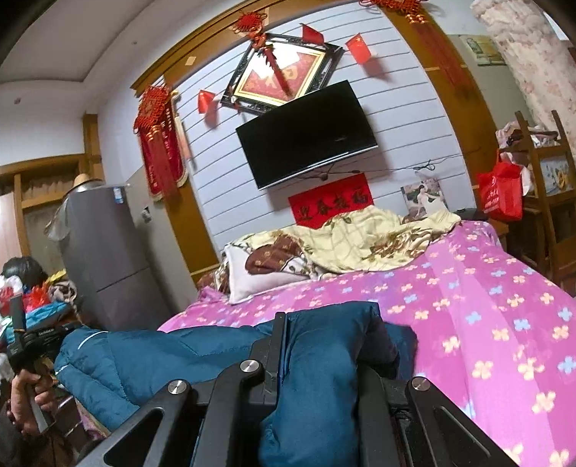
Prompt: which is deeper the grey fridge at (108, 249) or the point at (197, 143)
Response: The point at (197, 143)

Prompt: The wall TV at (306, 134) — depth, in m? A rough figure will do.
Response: 1.20 meters

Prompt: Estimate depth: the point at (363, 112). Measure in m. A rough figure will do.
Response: 1.08 meters

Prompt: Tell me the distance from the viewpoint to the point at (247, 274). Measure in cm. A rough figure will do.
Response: 108 centimeters

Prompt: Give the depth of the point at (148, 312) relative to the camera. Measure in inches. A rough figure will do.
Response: 56 inches

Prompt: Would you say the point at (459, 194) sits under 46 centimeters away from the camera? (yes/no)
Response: No

